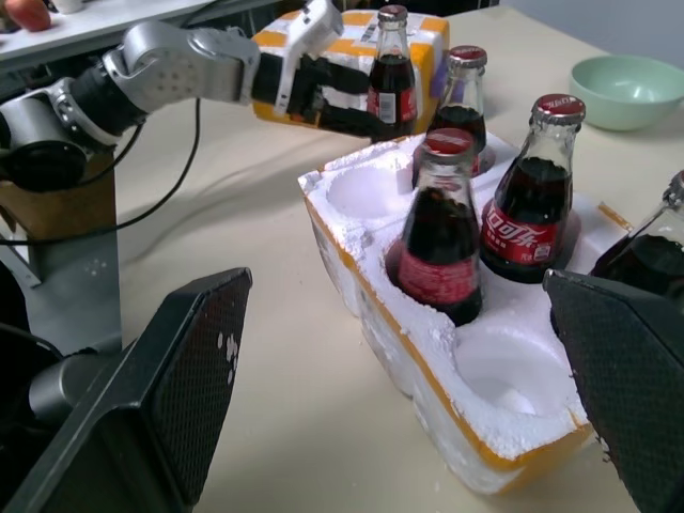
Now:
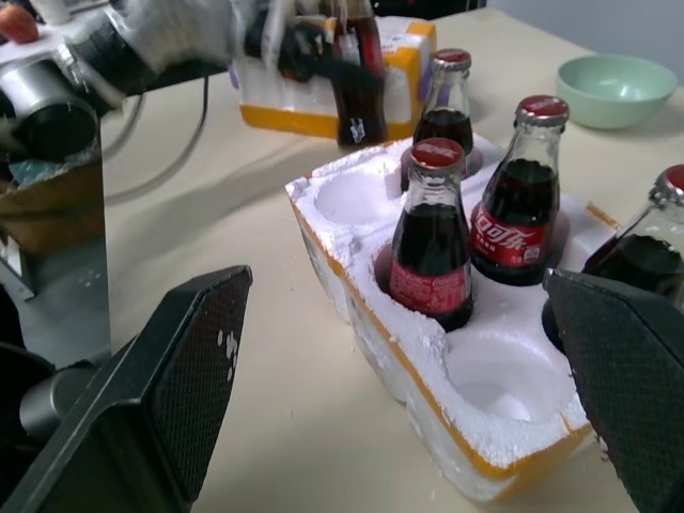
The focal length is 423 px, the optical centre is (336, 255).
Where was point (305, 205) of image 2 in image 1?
[317, 198]
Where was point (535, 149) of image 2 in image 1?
[550, 147]
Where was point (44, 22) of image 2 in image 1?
[56, 11]
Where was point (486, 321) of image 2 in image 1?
[495, 317]
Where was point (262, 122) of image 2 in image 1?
[274, 117]
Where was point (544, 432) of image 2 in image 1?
[551, 426]
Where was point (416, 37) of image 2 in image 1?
[429, 34]
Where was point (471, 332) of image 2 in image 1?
[480, 328]
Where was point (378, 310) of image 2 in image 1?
[389, 303]
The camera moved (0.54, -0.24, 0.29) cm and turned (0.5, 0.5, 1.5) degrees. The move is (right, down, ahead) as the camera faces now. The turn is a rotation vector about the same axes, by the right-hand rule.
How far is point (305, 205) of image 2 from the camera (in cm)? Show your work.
In image 1: (317, 198)
Lens distortion: small
With the camera's turn undone = (317, 198) rotated by (-0.5, -0.5, -1.5) degrees = (312, 202)
Shift in x = 312 − 305 = 7 px, too small to triangulate
Estimated depth ≈ 32.6 cm
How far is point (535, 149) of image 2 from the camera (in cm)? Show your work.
In image 1: (550, 147)
Lens distortion: small
With the camera's turn undone = (550, 147) rotated by (-0.5, -0.5, -1.5) degrees = (542, 146)
Shift in x = 542 − 535 = 7 px, too small to triangulate
Estimated depth ≈ 24.2 cm
